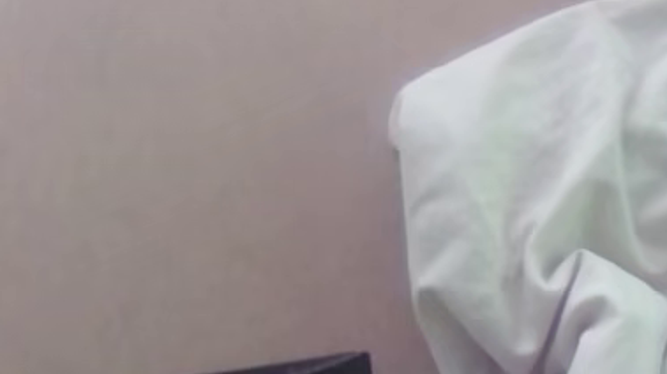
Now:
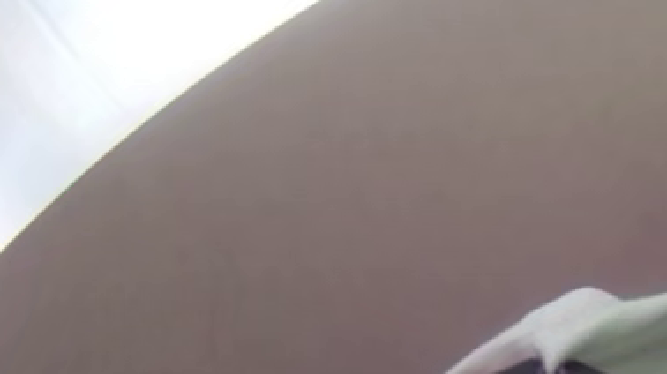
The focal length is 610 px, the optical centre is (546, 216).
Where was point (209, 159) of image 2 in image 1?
out of view
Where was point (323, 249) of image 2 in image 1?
out of view
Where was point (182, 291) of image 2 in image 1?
[78, 22]
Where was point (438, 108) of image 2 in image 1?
out of view
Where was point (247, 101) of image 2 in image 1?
out of view
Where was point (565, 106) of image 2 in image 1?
out of view
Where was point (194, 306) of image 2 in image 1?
[88, 36]
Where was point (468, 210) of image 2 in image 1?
out of view
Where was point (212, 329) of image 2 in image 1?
[101, 58]
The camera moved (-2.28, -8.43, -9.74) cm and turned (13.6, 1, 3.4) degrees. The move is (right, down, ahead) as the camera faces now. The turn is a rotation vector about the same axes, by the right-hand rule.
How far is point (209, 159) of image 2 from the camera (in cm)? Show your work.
In image 1: out of view, so can't triangulate
Estimated depth ≈ 41.2 cm
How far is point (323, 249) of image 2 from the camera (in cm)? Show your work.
In image 1: out of view, so can't triangulate
Estimated depth ≈ 38.6 cm
